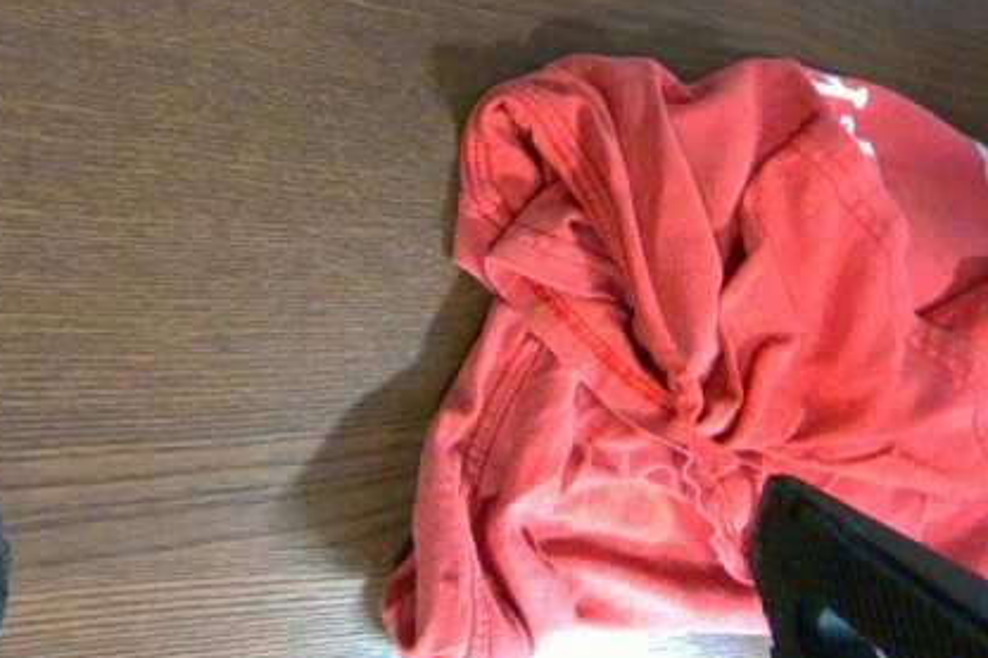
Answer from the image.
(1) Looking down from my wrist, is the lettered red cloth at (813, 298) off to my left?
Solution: no
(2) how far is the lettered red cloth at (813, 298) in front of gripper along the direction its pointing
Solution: 17.7 cm
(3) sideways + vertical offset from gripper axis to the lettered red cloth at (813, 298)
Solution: right: 16.0 cm; down: 6.9 cm
